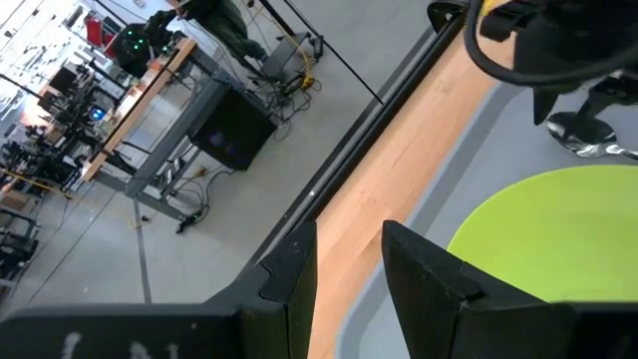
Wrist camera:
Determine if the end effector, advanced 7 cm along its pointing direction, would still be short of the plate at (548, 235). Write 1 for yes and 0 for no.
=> 1
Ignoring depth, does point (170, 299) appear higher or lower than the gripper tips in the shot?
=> lower
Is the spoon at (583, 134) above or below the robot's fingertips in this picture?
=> above
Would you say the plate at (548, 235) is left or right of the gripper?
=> right
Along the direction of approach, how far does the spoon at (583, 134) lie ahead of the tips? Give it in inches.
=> 9.0 in
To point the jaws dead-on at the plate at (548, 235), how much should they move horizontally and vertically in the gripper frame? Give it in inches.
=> right by 7.9 in; down by 3.6 in
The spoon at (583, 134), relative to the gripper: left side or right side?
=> right
